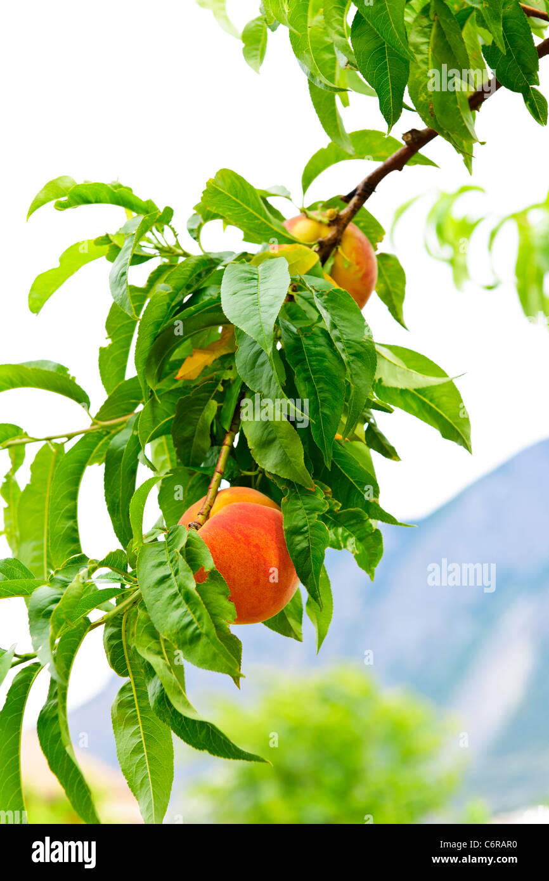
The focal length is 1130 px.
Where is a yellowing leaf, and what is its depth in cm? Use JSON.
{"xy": [291, 257], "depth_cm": 71.6}
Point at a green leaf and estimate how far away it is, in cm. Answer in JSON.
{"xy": [142, 742], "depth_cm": 62.2}
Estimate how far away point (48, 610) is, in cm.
60.6
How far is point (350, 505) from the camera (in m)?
0.685
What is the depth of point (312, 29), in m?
0.661
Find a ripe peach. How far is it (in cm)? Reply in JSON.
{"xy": [248, 551], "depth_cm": 64.0}
